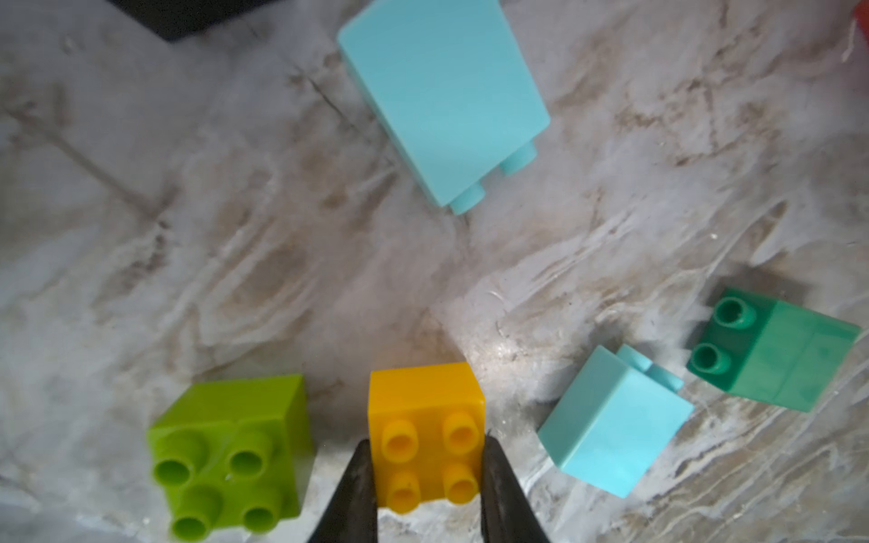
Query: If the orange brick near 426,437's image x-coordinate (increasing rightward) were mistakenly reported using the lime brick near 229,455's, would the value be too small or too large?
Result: too small
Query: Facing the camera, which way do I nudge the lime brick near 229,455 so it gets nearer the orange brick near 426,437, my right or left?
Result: left
